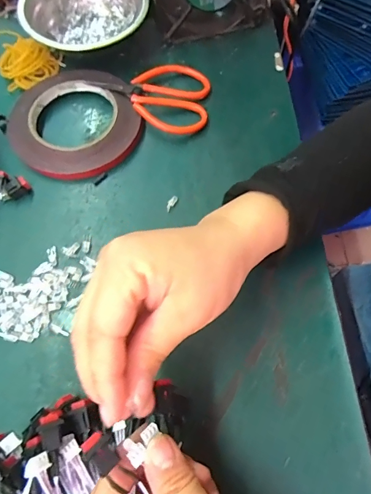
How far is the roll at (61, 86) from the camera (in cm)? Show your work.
Edges: (6, 124), (144, 124)
True size ≈ 13.3 cm
Apparent size = 144 - 6 = 138 px
Focal length ≈ 360 px
Depth = focal length × true size / apparent size = 360 × 13.3 / 138 = 34.7 cm
